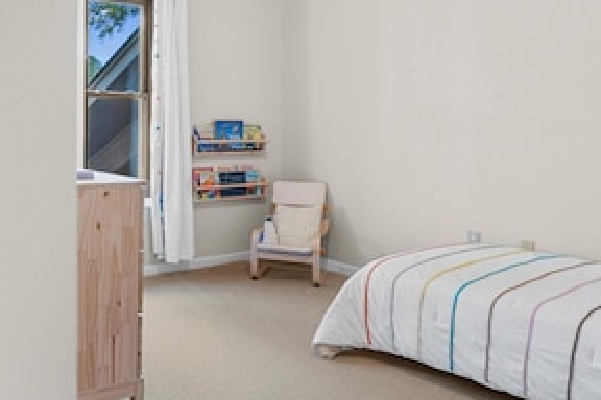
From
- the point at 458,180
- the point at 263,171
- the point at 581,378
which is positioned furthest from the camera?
the point at 263,171

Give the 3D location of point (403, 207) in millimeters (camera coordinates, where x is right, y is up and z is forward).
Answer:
(693, -31, 4789)

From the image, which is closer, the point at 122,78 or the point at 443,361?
the point at 443,361

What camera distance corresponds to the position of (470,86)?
4.34 m

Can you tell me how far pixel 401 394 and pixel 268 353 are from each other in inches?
27.4

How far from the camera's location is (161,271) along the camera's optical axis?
15.9ft

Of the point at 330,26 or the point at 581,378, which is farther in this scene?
the point at 330,26

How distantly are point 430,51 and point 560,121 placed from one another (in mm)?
963

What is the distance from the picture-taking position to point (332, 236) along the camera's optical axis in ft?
17.2

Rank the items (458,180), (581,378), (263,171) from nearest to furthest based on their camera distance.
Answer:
(581,378) < (458,180) < (263,171)

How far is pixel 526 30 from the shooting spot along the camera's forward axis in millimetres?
4045

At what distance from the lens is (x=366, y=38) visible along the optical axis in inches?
191

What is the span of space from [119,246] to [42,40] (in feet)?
3.19

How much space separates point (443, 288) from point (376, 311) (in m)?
0.36

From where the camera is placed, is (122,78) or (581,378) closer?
(581,378)

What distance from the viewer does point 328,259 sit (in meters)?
5.29

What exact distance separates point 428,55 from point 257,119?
152 centimetres

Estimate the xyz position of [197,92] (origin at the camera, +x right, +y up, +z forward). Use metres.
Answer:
(-0.82, 0.86, 4.93)

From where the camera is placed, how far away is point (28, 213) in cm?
165

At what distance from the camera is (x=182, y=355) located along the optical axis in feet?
10.8

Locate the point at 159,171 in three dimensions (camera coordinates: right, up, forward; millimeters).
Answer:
(-1066, 212, 4681)

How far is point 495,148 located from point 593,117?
59cm

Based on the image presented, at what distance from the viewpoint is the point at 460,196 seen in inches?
176
